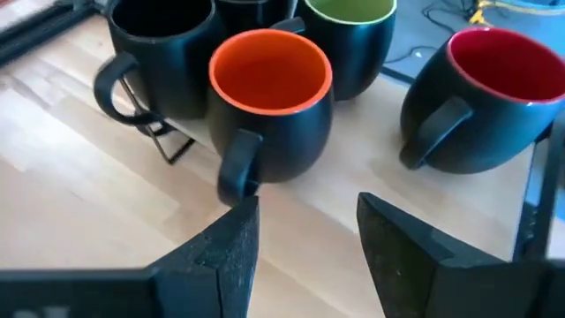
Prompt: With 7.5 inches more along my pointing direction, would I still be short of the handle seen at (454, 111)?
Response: no

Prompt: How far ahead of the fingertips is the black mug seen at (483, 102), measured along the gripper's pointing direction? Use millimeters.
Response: around 103 millimeters

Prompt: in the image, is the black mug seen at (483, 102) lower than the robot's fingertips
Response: no

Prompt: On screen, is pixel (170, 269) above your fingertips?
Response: no

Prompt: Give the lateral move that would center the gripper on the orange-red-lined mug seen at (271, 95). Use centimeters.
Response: left 2.0 centimeters

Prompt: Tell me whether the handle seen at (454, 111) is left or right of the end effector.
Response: right

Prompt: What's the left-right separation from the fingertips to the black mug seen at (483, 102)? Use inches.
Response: right 5.0 inches

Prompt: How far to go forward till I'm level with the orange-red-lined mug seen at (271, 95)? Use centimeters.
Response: around 15.4 centimeters

